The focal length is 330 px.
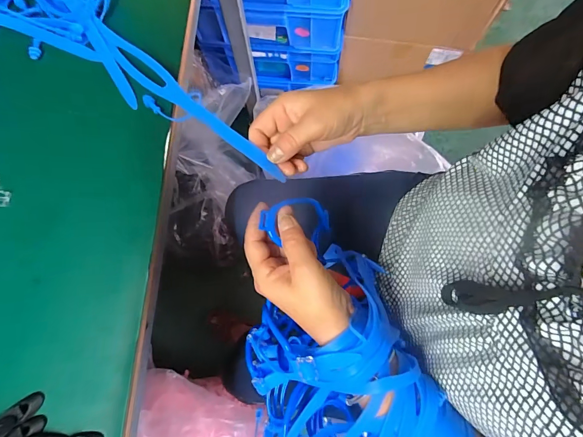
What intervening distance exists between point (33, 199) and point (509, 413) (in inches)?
18.10

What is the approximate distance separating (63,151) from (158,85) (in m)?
0.126

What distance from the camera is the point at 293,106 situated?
1.013 ft

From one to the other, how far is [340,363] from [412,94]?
263 millimetres

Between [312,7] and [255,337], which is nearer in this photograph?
[255,337]

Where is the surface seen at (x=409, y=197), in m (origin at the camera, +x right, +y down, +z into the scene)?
(0.162, -0.029, 0.452)

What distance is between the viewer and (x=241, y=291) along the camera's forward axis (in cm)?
104.4

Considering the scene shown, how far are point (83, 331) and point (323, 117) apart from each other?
0.304 metres

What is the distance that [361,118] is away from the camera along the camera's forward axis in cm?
31.8

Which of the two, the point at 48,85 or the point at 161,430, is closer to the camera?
the point at 48,85

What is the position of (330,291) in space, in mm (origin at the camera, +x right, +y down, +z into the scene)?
(32, 59, 268)

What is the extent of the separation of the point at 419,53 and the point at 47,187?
0.984 meters

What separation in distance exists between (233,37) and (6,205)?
0.620 metres

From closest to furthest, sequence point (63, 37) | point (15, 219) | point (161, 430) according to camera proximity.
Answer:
point (15, 219) < point (63, 37) < point (161, 430)

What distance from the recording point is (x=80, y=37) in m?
0.376

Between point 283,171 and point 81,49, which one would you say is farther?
point 81,49

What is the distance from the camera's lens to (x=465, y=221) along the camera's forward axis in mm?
285

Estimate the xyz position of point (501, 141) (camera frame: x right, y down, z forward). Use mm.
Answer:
(168, -61, 264)

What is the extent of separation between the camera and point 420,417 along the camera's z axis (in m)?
0.264

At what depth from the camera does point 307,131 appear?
0.978ft

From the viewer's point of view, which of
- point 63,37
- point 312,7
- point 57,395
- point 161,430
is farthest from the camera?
point 312,7

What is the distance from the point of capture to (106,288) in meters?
0.330

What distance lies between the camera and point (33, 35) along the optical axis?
0.384 metres
